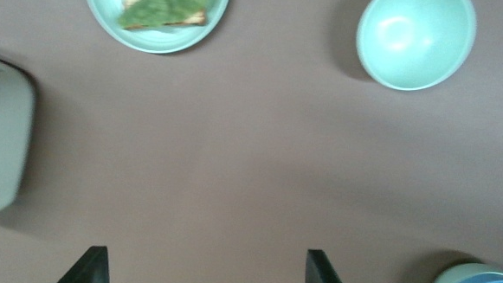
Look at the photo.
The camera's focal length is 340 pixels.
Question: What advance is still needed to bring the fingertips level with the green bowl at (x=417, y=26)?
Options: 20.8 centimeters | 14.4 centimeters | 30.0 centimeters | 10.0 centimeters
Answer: 30.0 centimeters

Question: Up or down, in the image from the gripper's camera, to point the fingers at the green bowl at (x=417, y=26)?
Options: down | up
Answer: up

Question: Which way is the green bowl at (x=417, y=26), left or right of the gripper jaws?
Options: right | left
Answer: right

